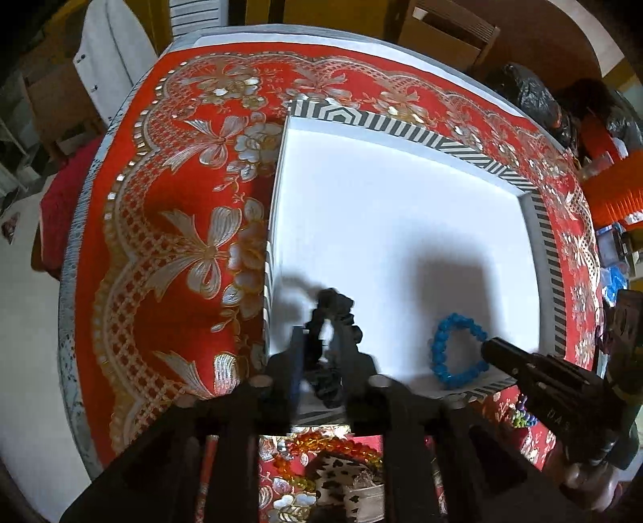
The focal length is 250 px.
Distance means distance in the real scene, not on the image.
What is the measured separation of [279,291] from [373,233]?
8.5 centimetres

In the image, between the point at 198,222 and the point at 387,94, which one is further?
the point at 387,94

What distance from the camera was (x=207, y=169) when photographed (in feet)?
0.575

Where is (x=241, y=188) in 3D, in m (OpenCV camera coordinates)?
(-0.062, -0.063, 0.177)

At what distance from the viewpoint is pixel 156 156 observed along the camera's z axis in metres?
0.168

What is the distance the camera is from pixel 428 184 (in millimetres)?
215

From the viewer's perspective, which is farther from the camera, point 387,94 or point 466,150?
point 387,94

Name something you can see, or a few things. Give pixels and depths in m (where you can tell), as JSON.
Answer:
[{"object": "white tray", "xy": [385, 120], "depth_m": 0.184}, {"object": "black bead bracelet", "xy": [340, 305]}, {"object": "orange container", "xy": [619, 177]}, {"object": "leopard-print pouch", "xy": [345, 478], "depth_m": 0.134}]

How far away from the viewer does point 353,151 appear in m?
0.203

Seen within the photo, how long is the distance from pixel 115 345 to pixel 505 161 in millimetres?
519

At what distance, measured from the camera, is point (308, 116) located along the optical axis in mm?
183

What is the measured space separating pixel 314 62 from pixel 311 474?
1.433 feet

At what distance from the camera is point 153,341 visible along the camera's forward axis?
137 mm

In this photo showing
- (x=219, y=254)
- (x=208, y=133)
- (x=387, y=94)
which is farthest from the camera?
(x=387, y=94)

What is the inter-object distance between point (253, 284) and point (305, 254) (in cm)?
4.1

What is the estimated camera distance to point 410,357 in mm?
170

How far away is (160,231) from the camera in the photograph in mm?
156

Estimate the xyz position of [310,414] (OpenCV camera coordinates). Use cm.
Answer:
(-0.7, 8.4, 12.6)
